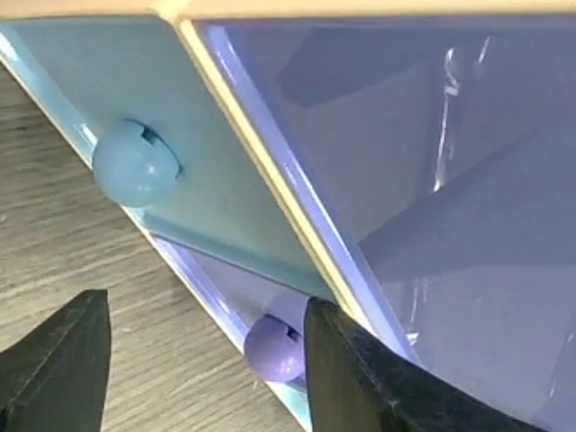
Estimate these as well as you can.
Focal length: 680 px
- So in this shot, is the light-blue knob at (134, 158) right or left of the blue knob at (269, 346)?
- left
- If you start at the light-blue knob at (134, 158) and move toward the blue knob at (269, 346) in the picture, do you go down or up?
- down
